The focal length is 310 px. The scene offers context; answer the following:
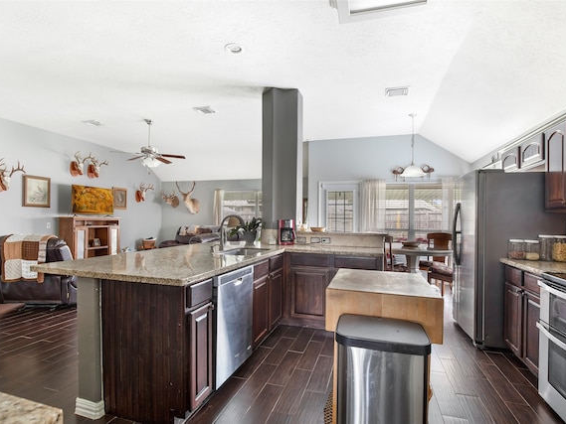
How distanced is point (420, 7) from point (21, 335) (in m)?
4.73

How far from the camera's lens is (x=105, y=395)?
1906 millimetres

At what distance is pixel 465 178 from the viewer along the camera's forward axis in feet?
11.2

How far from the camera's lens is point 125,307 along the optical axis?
185cm

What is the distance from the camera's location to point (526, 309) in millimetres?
2574

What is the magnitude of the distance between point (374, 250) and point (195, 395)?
232cm

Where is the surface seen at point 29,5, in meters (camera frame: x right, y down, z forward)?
(-2.02, -1.65, 2.45)

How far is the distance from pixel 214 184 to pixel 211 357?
7.70 m

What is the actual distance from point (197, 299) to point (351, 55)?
2785 mm

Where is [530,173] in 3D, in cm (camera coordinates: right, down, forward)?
(229, -36, 297)

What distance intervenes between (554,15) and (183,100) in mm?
4052

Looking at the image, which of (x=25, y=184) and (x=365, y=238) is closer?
(x=365, y=238)

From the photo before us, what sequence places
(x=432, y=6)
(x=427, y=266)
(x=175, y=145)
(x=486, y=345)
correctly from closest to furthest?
(x=432, y=6) → (x=486, y=345) → (x=427, y=266) → (x=175, y=145)

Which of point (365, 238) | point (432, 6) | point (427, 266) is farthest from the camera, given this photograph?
point (427, 266)

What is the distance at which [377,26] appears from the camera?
108 inches

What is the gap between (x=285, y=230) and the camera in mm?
3825

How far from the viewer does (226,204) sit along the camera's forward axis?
9269 mm

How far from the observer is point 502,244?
9.87 ft

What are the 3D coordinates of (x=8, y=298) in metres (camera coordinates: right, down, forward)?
(-3.52, 1.11, 3.93)

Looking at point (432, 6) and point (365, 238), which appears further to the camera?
point (365, 238)

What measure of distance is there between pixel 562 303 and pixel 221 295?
85.1 inches

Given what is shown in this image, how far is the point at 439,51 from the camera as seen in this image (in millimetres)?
3149
